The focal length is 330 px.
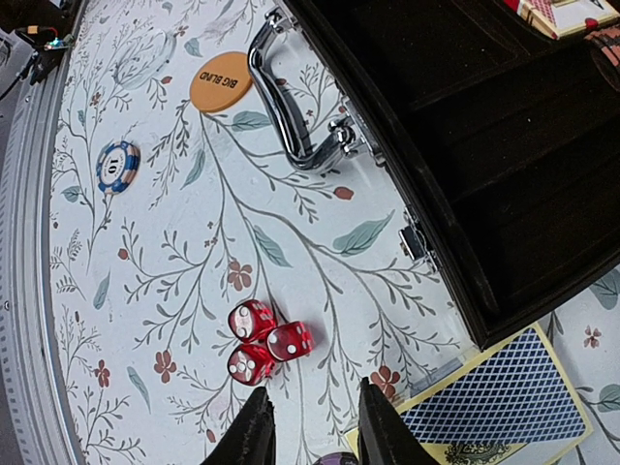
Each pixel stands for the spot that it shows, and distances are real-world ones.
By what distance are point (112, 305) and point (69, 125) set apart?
198mm

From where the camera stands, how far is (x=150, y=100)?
0.218 m

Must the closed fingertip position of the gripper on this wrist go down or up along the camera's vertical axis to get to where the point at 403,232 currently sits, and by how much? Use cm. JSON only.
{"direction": "up", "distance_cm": 5.2}

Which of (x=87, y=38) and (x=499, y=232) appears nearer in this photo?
(x=499, y=232)

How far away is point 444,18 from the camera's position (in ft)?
0.514

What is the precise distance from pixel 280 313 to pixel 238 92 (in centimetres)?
13.2

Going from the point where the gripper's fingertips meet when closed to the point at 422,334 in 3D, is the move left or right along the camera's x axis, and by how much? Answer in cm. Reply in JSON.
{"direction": "right", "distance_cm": 4.8}

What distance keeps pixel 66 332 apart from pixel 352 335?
0.219 meters

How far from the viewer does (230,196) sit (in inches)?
6.98

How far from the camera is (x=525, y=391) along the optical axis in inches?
3.90

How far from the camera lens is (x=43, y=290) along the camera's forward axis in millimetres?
218

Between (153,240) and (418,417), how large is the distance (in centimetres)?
17.2

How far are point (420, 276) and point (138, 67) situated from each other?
27.1 cm

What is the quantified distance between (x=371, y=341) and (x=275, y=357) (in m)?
0.043

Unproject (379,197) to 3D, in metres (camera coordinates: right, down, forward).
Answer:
(0.032, -0.016, 0.154)

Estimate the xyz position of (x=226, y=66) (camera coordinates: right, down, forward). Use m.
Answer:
(-0.057, -0.110, 0.198)

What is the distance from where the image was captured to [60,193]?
9.21 inches

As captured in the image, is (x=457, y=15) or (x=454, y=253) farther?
(x=457, y=15)

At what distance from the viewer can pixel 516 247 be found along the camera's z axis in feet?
0.400

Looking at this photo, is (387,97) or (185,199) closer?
(387,97)

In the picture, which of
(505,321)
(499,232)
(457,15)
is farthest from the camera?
(457,15)

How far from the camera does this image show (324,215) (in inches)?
6.28

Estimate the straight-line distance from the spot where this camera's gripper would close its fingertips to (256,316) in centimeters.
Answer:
5.8

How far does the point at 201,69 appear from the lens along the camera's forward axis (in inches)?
8.09

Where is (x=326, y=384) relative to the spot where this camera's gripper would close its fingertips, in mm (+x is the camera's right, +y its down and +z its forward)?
(6, 19, 49)

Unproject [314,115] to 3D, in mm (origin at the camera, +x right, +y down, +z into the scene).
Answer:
(2, -62, 173)

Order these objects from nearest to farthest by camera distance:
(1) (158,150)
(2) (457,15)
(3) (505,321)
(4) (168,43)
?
(3) (505,321) → (2) (457,15) → (1) (158,150) → (4) (168,43)
